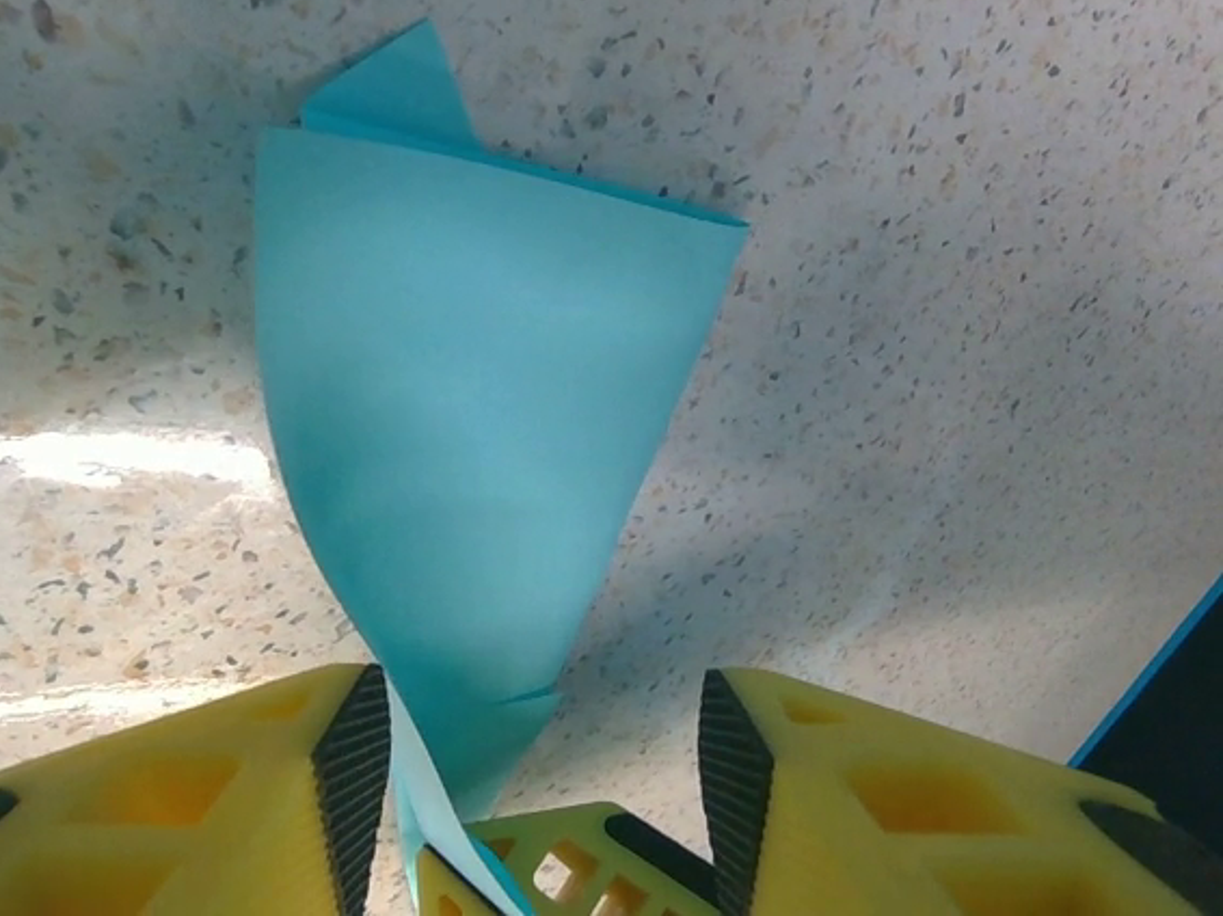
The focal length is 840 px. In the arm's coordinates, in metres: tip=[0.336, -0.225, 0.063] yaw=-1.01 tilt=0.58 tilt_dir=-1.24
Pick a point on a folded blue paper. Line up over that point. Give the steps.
Folded blue paper: pixel (467, 443)
Spot straight below the gripper: (368, 464)
Gap right in the image: about 0.017 m
Gap up in the image: about -0.003 m
Image right, in the arm's axes = (cos(yaw), sin(yaw)) = (cos(-1.01), sin(-1.01)) = (0.532, -0.847)
Image up, in the arm's axes = (-sin(yaw), cos(yaw)) = (0.847, 0.532)
Move = gap right * image right + gap up * image up = 0.017 * (0.532, -0.847) + (-0.003) * (0.847, 0.532) = (0.007, -0.016) m
Target = tip + move = (0.336, -0.225) + (0.007, -0.016) = (0.343, -0.241) m
Length of the move = sqrt(0.007^2 + (-0.016)^2) = 0.017 m
Already lined up (within 0.02 m)? 0.017 < 0.02, so yes
